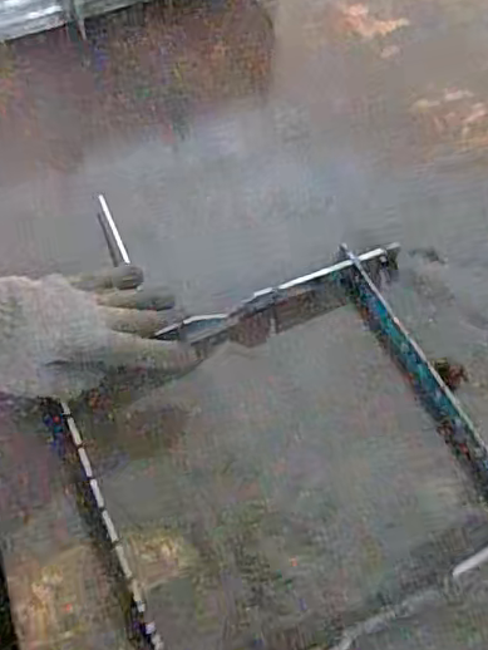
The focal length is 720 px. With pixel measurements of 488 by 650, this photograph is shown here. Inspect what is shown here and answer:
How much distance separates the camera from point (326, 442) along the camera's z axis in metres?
0.582

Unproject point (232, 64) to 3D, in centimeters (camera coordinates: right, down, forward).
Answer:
(-1.3, -30.8, 83.2)

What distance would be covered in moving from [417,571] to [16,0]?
0.698 meters

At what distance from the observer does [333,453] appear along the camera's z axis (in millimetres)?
577

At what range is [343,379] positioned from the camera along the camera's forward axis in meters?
0.603

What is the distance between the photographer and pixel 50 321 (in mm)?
546

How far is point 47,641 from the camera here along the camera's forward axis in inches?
19.23

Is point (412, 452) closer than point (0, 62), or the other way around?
point (412, 452)

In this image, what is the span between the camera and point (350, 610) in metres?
0.508

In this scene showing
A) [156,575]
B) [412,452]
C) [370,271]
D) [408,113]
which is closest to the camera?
[156,575]

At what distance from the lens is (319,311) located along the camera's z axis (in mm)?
629

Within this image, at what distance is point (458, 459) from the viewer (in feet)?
1.842

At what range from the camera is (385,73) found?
2.674ft

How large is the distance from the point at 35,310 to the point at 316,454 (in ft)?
0.799

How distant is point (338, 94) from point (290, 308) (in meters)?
0.315

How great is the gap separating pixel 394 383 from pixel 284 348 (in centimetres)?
9.6

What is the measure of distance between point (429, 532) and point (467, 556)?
3.1 centimetres

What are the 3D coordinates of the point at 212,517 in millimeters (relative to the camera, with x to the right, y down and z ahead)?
(-23, 141, 546)

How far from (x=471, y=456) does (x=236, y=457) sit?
18.1 centimetres

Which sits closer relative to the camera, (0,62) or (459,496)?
(459,496)

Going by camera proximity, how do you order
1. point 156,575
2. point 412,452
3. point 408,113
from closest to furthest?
point 156,575, point 412,452, point 408,113

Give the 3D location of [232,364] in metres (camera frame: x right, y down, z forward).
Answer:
(-0.009, 0.032, 0.606)

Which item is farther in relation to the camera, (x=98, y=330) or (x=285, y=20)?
(x=285, y=20)
